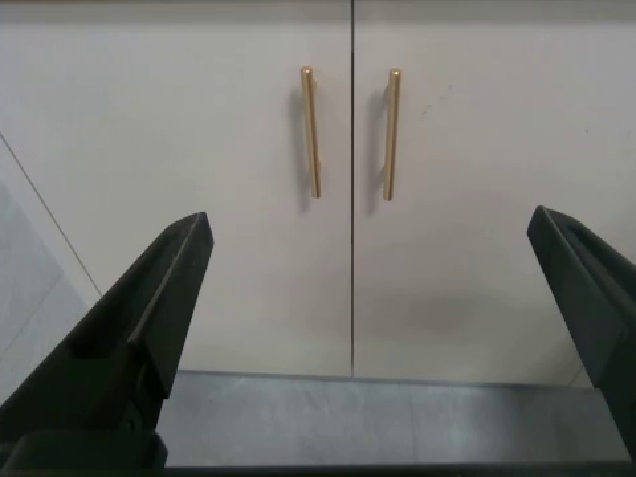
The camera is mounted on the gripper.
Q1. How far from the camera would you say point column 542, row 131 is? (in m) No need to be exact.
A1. approximately 0.41 meters

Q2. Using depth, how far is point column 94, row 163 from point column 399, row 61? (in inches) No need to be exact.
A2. approximately 13 inches

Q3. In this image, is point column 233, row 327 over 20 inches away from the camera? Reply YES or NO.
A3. YES

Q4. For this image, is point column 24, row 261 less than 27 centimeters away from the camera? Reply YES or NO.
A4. NO

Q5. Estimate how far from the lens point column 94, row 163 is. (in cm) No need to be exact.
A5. approximately 49 centimeters

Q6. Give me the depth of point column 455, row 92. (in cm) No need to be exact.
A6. approximately 39 centimeters

